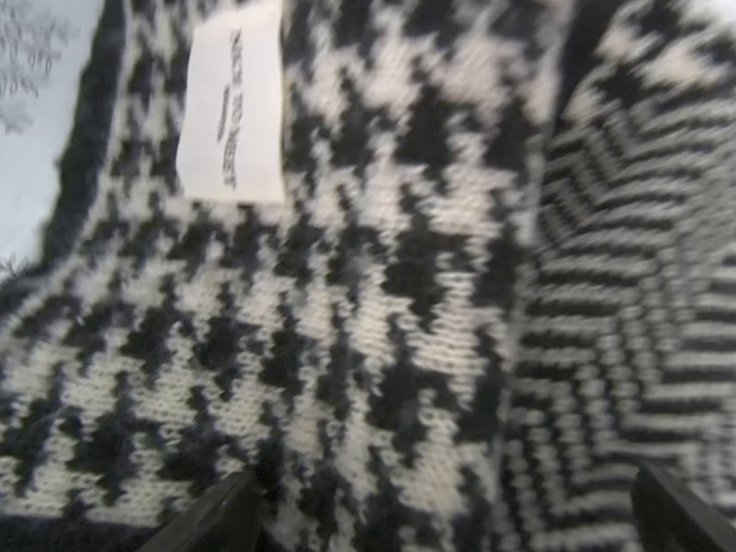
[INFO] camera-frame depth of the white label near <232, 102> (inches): 4.5
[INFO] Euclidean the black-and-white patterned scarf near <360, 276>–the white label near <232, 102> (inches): 2.5
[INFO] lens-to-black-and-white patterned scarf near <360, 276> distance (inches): 3.4
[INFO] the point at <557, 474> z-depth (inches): 3.6
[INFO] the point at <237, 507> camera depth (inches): 3.5
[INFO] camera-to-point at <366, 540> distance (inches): 3.0
